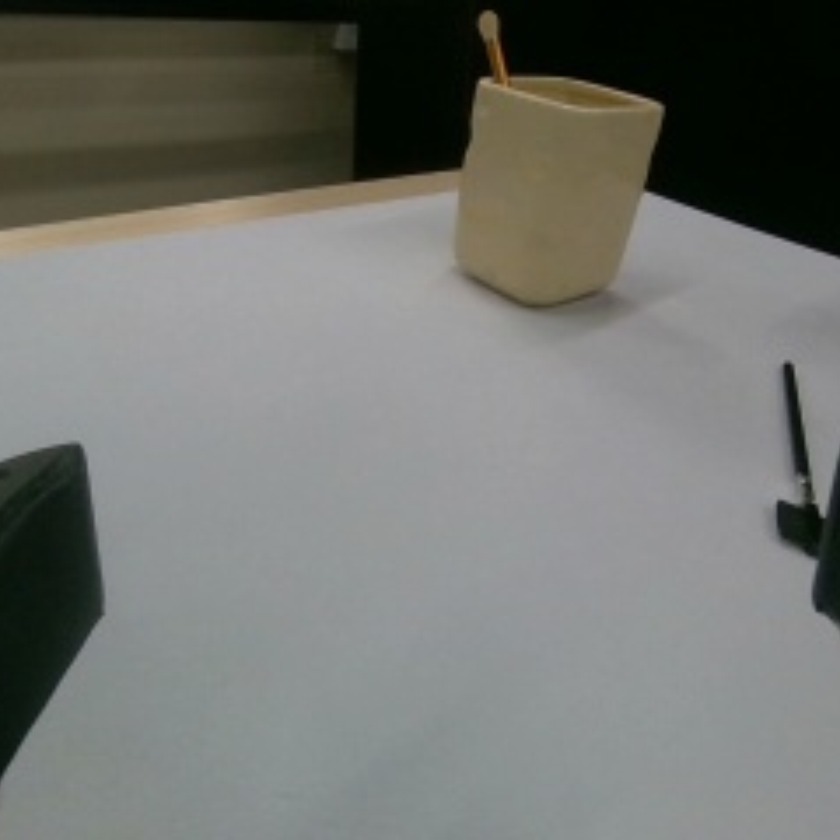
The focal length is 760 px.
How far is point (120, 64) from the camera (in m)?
1.432
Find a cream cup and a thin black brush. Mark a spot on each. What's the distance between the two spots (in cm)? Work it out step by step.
Cream cup: pixel (554, 190), depth ≈ 39.1 cm
Thin black brush: pixel (796, 421), depth ≈ 34.7 cm
Offset in the image plane ≈ 15.6 cm
Depth offset = 39.1 - 34.7 = 4.4 cm
Total distance = √(offset in the image plane² + depth offset²) = √(15.6² + 4.4²) = 16.2 cm
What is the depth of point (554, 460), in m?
0.308
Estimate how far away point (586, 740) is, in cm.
20.0
